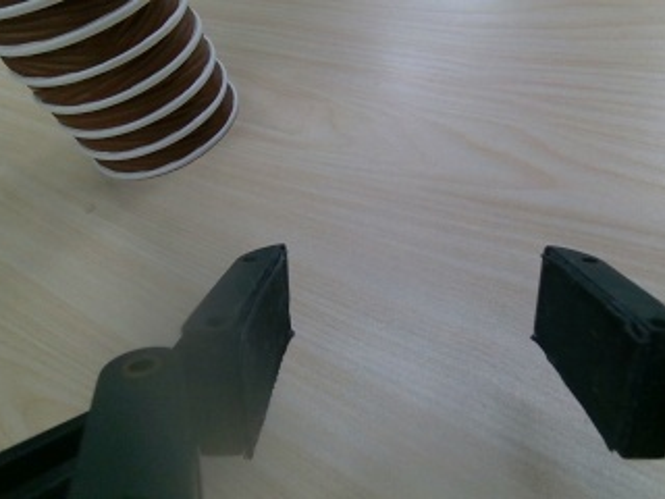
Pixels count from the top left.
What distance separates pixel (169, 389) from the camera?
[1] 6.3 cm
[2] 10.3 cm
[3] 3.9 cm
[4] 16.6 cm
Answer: 1
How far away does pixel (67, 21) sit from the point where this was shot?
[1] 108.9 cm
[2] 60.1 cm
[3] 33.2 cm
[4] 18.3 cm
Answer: 4
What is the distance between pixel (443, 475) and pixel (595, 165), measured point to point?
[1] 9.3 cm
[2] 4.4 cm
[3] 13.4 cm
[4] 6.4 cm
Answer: 3
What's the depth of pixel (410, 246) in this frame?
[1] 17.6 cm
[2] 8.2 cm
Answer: 1
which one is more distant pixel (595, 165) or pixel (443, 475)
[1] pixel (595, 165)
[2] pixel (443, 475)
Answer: 1
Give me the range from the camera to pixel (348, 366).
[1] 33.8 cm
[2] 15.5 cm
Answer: 2
